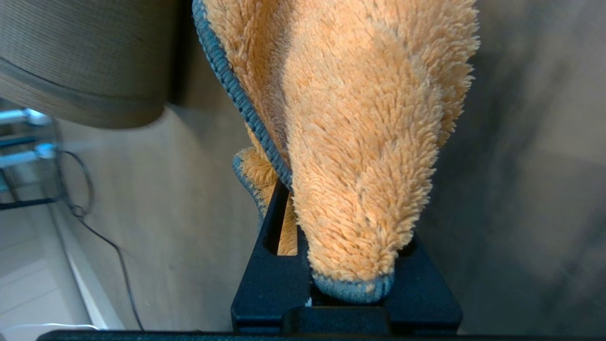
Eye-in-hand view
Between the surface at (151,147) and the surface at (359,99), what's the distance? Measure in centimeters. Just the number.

36.1

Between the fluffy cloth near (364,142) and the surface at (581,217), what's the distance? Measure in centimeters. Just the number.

8.7

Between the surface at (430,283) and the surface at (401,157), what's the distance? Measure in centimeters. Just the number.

3.3

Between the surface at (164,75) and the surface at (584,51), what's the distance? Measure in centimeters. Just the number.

24.4

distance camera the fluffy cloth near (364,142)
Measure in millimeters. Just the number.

65

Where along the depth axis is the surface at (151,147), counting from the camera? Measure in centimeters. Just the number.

36.6

